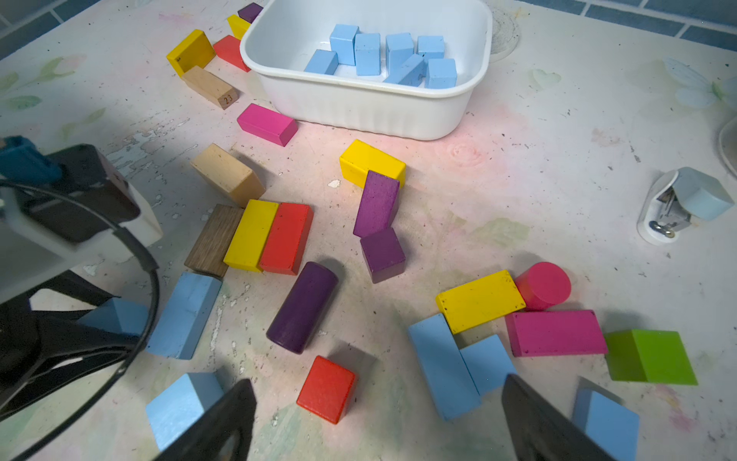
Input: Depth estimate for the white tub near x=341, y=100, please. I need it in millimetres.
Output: Somewhere near 255 millimetres.
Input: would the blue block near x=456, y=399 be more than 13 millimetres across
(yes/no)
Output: Yes.
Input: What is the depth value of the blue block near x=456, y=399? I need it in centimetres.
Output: 17.1 centimetres, roughly.
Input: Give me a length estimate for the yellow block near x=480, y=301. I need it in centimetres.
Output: I'd say 6.0 centimetres.
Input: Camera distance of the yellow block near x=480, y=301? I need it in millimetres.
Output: The camera is 196 millimetres from the yellow block near x=480, y=301.
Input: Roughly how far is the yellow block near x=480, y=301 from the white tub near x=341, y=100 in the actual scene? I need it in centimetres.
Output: 21.3 centimetres
